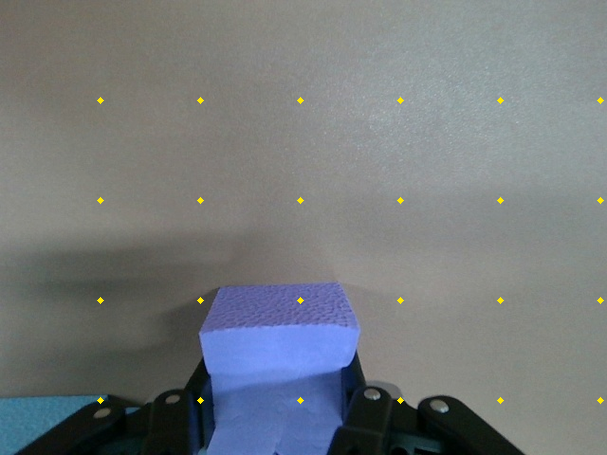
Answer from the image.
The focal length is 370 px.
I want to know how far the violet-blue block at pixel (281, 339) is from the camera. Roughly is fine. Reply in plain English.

The violet-blue block at pixel (281, 339) has a depth from the camera of 0.13 meters.

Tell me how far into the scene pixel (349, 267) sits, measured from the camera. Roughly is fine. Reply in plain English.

Looking through the camera, pixel (349, 267) is about 0.19 meters away.

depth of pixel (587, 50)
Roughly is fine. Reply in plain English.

The z-distance from the camera to pixel (587, 50) is 0.18 meters.

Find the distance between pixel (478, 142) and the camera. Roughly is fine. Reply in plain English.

The distance between the lens and pixel (478, 142) is 0.19 meters.

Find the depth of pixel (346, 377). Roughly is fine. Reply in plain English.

From the lens, pixel (346, 377) is about 0.13 meters away.

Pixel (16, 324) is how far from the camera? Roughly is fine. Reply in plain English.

Pixel (16, 324) is at a depth of 0.18 meters.

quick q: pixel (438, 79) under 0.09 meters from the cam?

nope

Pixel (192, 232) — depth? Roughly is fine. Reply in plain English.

Pixel (192, 232) is at a depth of 0.18 meters.

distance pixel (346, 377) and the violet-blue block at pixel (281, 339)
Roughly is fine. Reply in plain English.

Between pixel (346, 377) and the violet-blue block at pixel (281, 339), the distance is 0.03 meters.

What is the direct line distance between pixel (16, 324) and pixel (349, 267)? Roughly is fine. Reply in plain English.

The 3D distance between pixel (16, 324) and pixel (349, 267) comes to 0.17 meters.

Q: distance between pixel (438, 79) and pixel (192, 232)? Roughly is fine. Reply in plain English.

The straight-line distance between pixel (438, 79) and pixel (192, 232) is 0.14 meters.

